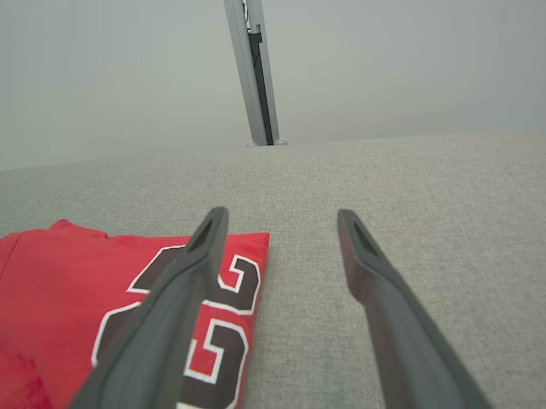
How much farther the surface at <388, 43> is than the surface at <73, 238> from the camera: 331 mm.
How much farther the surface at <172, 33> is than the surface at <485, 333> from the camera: 447 mm.
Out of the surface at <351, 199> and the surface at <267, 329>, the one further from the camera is the surface at <351, 199>.
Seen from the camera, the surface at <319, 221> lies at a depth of 241 mm.
